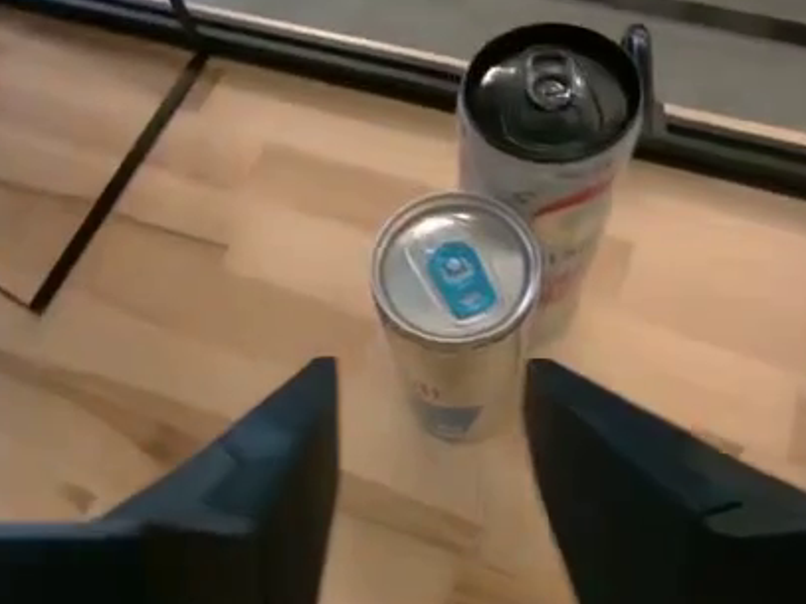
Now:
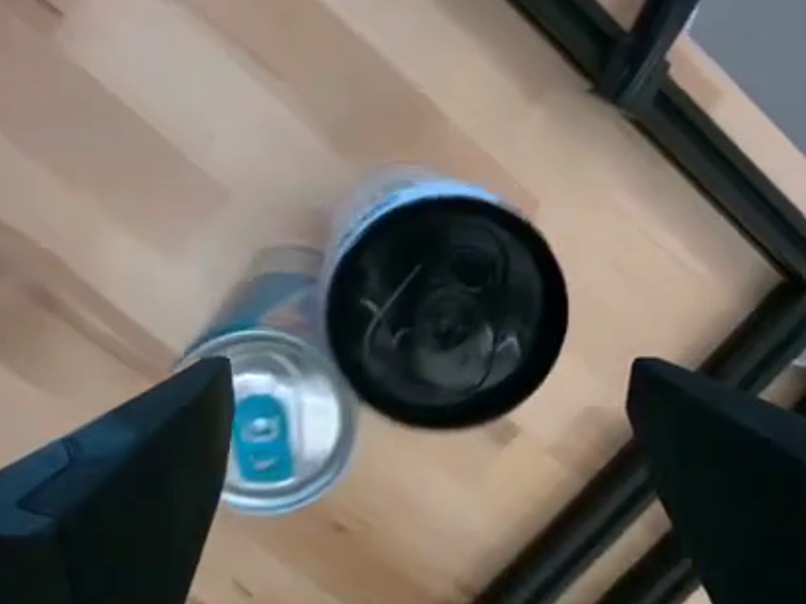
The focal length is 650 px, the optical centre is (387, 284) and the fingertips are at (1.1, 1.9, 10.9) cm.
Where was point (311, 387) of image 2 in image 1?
[486, 228]
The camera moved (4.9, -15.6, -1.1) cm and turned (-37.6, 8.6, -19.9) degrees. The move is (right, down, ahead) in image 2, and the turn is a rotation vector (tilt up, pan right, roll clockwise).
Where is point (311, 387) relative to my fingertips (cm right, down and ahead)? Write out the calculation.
Match in image 1: (486, 228)
Lens distortion: small
Without the rotation = (486, 228) rotated by (37.6, -8.6, 19.9) degrees = (510, -257)
Shift in y = -257 - 387 = -644 px
Pixels from centre = -257 - 284 = -541 px
Depth = (focal length * move down - pixels from centre * move ahead) / shift = (650 * (-15.6) - (-541) * (-1.1)) / (-644) = (-10140 - 595.1) / (-644) = -10735.1 / (-644) = 16.7 cm
Right of the camera = (x - centre x) * depth / focal length = (311 - 387) * 16.7 / 650 = -2.0 cm
Down from the camera = (y - centre y) * depth / focal length = (387 - 284) * 16.7 / 650 = 2.6 cm
From the fingertips = (right, down, depth) - fingertips = (-2.0, 2.6, 16.7) - (1.1, 1.9, 10.9) = (-3.1, 0.7, 5.8) cm
Between the fingers? no
